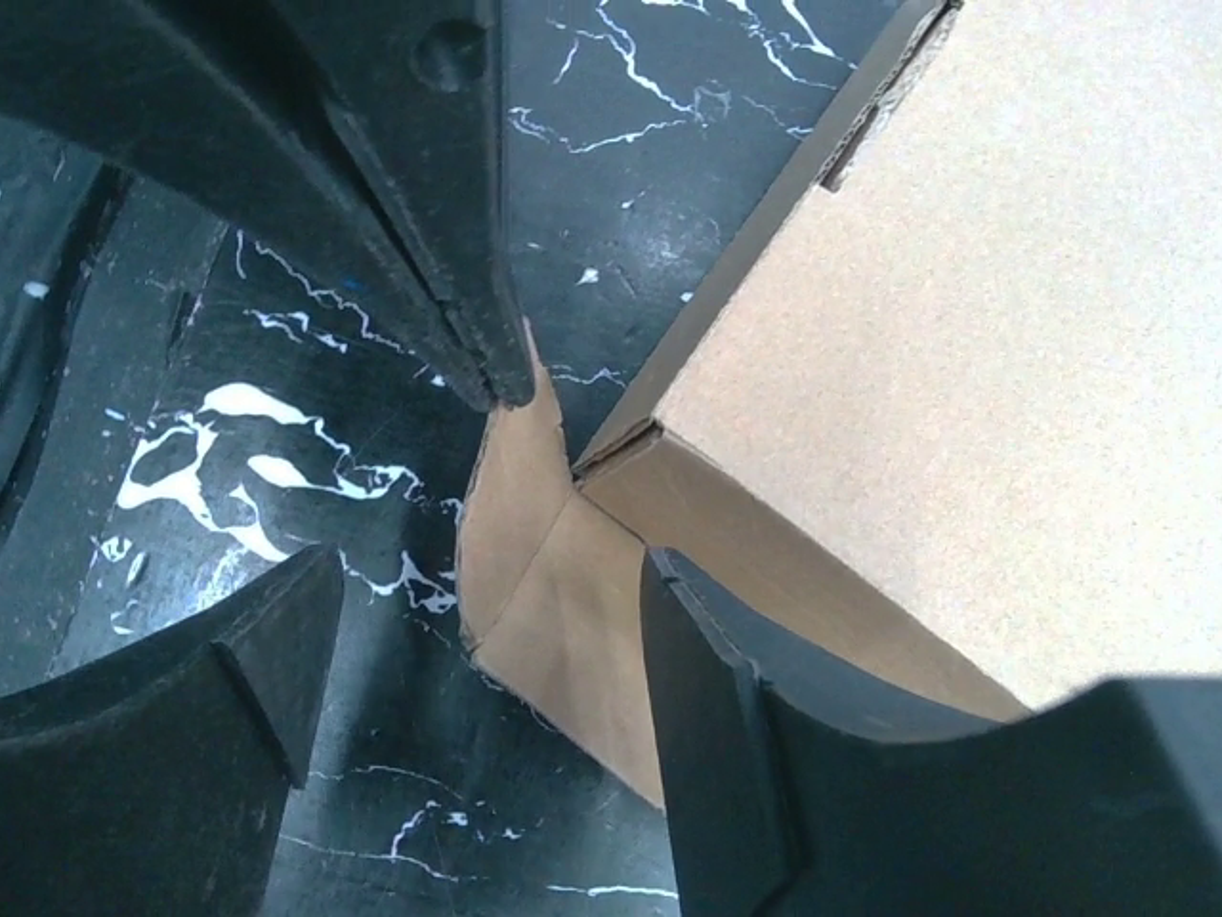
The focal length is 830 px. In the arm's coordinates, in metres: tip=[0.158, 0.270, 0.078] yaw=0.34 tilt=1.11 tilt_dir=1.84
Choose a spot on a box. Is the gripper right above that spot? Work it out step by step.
Box: at (969, 430)
Going straight down, the gripper lands at: (460, 589)
Gap right in the picture ≈ 0.100 m
Gap up in the picture ≈ 0.028 m
Picture right, in the arm's axes = (cos(yaw), sin(yaw)) = (cos(0.34), sin(0.34)) = (0.943, 0.333)
Picture up, in the arm's axes = (-sin(yaw), cos(yaw)) = (-0.333, 0.943)
Move = gap right · picture right + gap up · picture up = 0.100 · (0.943, 0.333) + 0.028 · (-0.333, 0.943) = (0.085, 0.060) m
New position = tip + move = (0.158, 0.270) + (0.085, 0.060) = (0.243, 0.330) m
Length of the move = √(0.085² + 0.060²) = 0.104 m
Lined up (within 0.02 m)? 0.104 ≥ 0.02, so no
